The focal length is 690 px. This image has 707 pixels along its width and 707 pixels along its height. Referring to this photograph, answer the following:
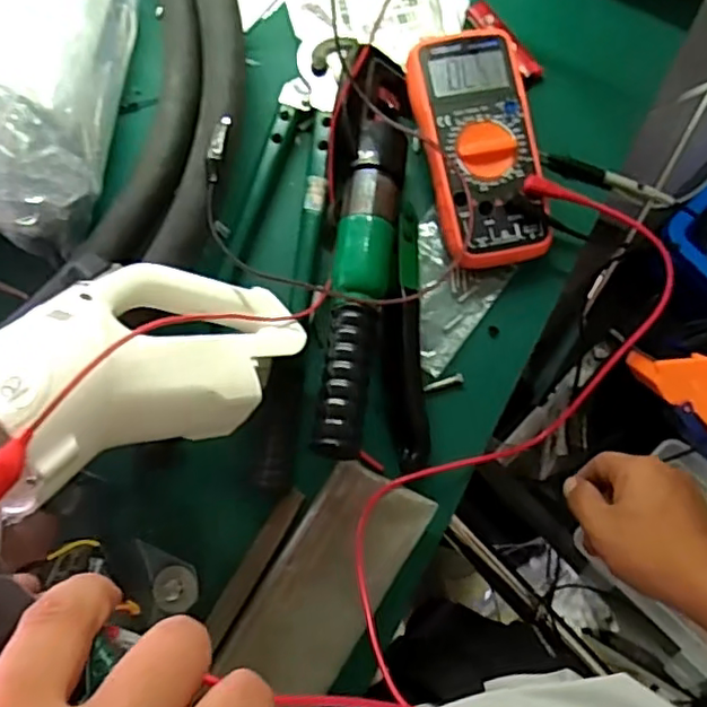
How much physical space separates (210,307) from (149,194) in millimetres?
103

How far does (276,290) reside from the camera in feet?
1.621

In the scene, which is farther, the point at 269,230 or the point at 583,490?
the point at 269,230

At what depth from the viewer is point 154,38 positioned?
0.560 m

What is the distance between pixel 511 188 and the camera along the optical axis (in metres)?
0.488

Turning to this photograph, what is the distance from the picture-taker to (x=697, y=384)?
0.506 meters

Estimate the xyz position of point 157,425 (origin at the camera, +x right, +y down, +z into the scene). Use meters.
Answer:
(-0.107, 0.039, 0.377)

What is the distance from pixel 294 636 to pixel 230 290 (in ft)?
0.769

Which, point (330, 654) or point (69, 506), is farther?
point (330, 654)

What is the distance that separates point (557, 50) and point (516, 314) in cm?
22.3

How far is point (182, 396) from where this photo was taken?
382 millimetres

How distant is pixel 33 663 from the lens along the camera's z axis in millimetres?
191

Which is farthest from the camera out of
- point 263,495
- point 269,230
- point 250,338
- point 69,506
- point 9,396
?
point 269,230

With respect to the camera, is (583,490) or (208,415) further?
(583,490)

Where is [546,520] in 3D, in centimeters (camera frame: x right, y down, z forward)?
(16.4, 14.2, 58.8)

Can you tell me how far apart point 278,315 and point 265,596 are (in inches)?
7.56

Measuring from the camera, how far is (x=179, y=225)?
0.471m

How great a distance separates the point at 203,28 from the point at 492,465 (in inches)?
16.68

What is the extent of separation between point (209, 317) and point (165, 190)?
10.7 centimetres

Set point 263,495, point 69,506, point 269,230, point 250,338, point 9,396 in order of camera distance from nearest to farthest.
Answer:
point 9,396 < point 69,506 < point 250,338 < point 263,495 < point 269,230

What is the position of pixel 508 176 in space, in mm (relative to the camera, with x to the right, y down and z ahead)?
(111, -126, 492)

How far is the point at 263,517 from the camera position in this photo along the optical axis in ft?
1.556

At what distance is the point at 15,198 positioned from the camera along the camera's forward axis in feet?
1.509
